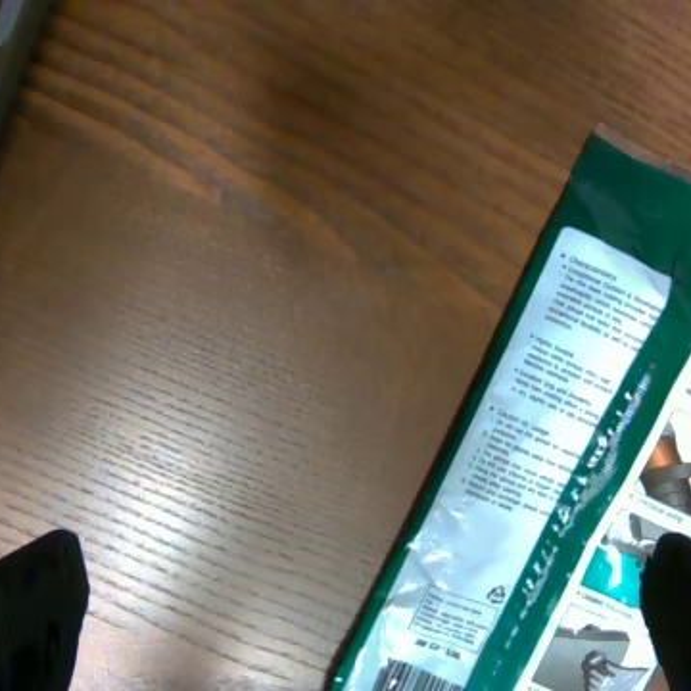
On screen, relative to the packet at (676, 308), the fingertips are lower.
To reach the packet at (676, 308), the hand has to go right.
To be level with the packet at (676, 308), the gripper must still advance 0.166 m.
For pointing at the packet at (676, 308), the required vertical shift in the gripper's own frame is down.
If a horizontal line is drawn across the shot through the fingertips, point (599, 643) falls below it.
